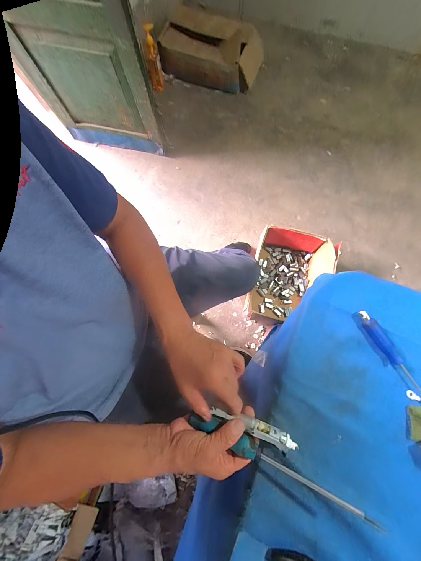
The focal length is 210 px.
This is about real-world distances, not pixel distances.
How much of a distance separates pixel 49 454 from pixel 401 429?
49.3 cm

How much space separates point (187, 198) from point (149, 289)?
3.025 feet

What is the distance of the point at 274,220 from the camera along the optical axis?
1093 millimetres

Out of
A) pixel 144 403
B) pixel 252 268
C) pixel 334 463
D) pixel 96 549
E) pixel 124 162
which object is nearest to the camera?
pixel 334 463

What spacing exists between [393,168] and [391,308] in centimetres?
121.1

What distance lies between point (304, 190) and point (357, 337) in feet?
3.211

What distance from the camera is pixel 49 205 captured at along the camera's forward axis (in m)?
0.236

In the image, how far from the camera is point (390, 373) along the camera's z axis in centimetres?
33.9

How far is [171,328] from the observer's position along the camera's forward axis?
319 mm

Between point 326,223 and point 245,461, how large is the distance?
105.4cm

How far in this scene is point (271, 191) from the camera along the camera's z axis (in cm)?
110.8

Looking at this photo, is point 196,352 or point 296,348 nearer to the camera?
point 196,352

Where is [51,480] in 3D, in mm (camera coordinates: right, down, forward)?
(-197, 247, 265)

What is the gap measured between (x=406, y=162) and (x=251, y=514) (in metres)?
1.583

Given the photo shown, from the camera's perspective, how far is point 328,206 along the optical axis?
1.071 meters

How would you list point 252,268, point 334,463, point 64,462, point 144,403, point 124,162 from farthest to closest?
point 124,162 > point 252,268 > point 144,403 > point 334,463 > point 64,462

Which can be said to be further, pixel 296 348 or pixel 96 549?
pixel 96 549

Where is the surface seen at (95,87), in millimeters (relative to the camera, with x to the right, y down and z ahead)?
(-478, -803, 892)

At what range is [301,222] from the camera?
1.080 metres

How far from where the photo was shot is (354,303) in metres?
0.363

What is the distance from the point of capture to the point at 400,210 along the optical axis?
3.494 ft

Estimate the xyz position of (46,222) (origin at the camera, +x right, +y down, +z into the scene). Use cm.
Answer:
(-18.3, -6.4, 23.9)

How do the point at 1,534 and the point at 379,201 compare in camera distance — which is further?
the point at 379,201
